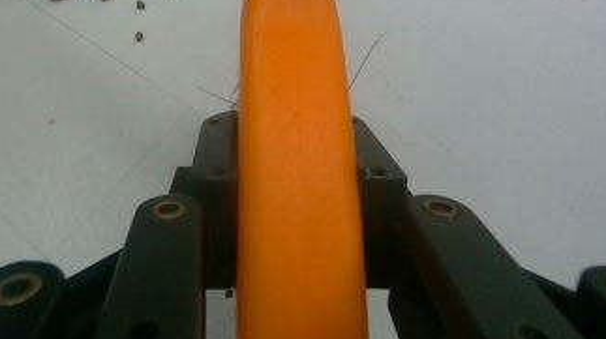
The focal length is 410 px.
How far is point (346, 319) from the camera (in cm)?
6.7
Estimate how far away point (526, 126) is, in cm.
20.3
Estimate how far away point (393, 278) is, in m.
0.08
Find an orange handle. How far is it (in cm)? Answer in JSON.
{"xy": [301, 285], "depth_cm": 6.9}
